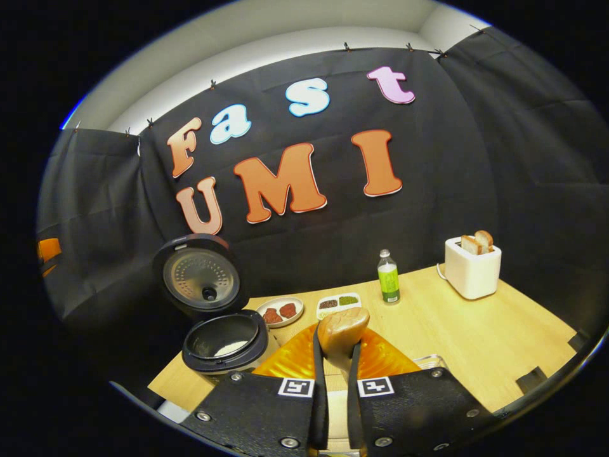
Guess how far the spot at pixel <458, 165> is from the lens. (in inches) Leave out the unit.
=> 26.0
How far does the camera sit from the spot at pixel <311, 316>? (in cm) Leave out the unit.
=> 66.0
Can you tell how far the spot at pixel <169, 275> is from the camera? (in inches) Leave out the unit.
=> 18.0
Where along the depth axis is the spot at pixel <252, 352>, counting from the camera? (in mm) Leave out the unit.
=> 328
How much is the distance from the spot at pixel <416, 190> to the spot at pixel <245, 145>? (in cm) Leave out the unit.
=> 79.1
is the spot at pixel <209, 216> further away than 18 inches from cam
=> Yes
